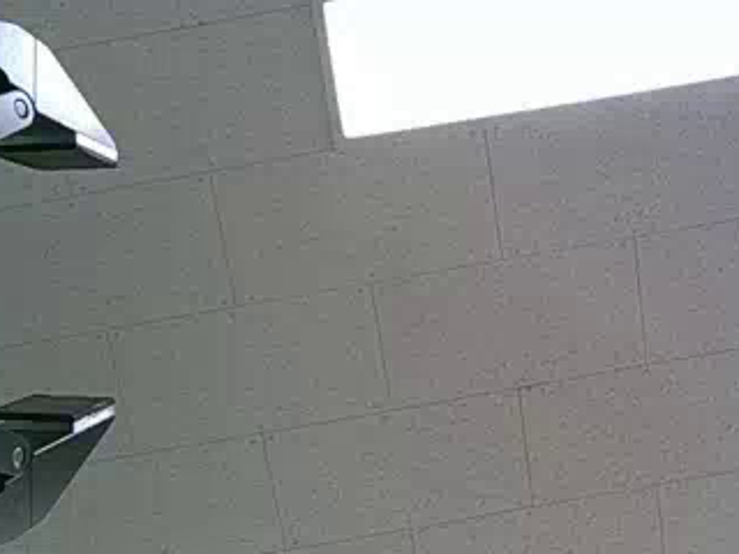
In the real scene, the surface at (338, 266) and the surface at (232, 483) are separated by 55.6 centimeters, point to point.
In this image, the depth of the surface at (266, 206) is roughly 105.3 centimeters.
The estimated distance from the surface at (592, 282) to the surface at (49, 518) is 134.5 centimeters.
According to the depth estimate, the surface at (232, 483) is 111.5 centimeters from the camera.
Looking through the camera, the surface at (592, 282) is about 115.5 centimeters away.
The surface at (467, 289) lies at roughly 112.5 centimeters from the camera.
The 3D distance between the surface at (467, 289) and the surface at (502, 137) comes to 33.5 centimeters.
